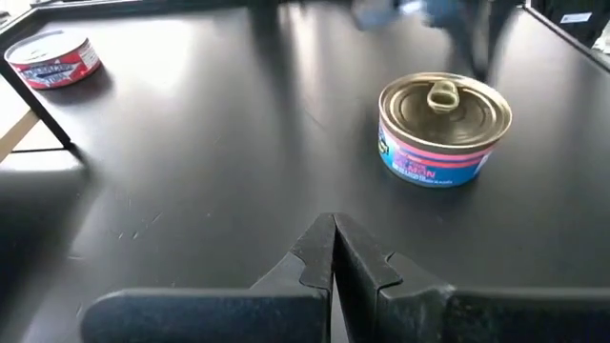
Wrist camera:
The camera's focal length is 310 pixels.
Q: Is the spot at (560,196) more distant from the camera than 0.47 meters?
A: no
Q: between the spot at (365,92) and the spot at (469,201) which is further from camera
Reply in plain English.
A: The spot at (365,92) is farther.
Q: I want the depth gap: how far behind the spot at (253,187) is the spot at (123,110)? Round it. Reply in plain English.
A: 0.08 meters more distance.
Q: camera to the spot at (292,106) distance pls
Round it. Reply in plain English.
A: It's roughly 0.30 meters from the lens.
Q: If I'm looking through this camera, how far away is the spot at (565,158)? Round it. Reply in plain English.
A: Looks like 0.23 meters.
